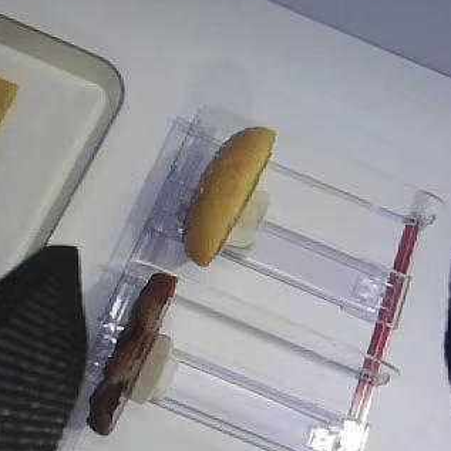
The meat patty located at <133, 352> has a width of 2 centimetres.
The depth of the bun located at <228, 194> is 39 centimetres.
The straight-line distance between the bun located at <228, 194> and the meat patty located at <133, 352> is 10 centimetres.
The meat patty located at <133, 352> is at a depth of 35 centimetres.
